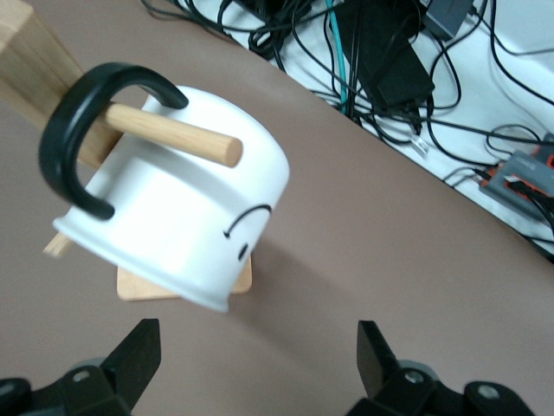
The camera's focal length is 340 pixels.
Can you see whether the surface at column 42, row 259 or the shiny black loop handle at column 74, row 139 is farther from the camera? The surface at column 42, row 259 is the farther one.
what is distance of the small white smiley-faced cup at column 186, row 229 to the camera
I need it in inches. 5.8 in.
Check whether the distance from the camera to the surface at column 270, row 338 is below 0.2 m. no
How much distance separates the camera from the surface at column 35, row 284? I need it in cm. About 39.5 cm.
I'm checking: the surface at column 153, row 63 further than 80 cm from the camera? no
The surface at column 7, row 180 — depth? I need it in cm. Maybe 42.1 cm.
